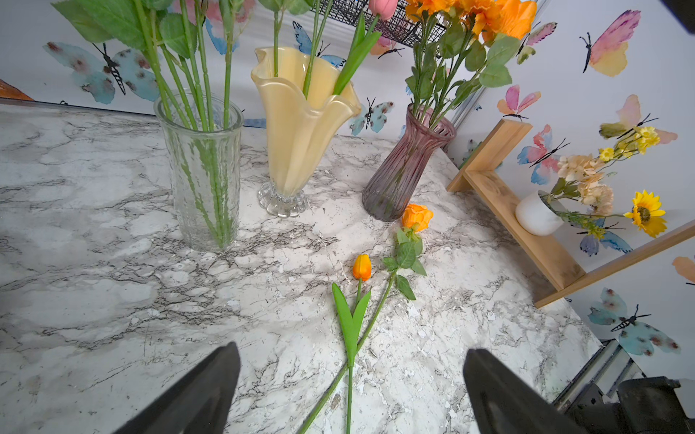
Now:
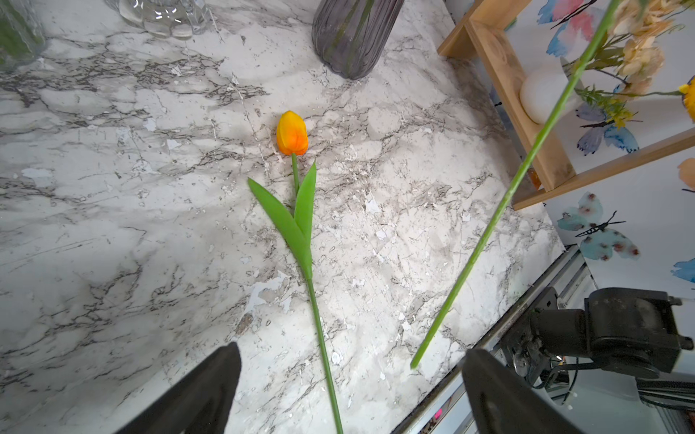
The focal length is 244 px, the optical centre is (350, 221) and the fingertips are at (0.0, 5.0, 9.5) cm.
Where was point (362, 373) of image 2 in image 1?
out of view
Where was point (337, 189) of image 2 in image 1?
[387, 300]
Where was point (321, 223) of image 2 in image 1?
[378, 326]
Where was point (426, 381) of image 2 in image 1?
out of view
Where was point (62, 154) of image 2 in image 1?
[243, 291]
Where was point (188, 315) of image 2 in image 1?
[303, 392]
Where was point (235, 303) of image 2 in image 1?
[329, 385]
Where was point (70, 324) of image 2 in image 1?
[246, 394]
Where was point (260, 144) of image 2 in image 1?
[337, 273]
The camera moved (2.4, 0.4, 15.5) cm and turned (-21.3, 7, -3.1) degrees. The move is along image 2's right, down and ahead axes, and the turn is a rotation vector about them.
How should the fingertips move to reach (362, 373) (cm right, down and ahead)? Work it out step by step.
In image 1: out of view, so can't triangulate
Estimated depth: about 25.0 cm
Right of the camera: about 1.2 cm
Down from the camera: about 14.6 cm
Offset = (right, down, depth) - fingertips = (1.2, 14.6, 25.0) - (0.0, 5.0, 9.5) = (1.2, 9.6, 15.5) cm
Between the fingers? no
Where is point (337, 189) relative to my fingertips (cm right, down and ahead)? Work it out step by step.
In image 1: (387, 300)
Lens distortion: small, but non-square pixels can throw off triangulation
Estimated depth: about 30.3 cm
Right of the camera: about -1.7 cm
Down from the camera: about -3.7 cm
Offset = (right, down, depth) - fingertips = (-1.7, -3.7, 30.3) - (0.0, 5.0, 9.5) = (-1.7, -8.7, 20.8) cm
Between the fingers? no
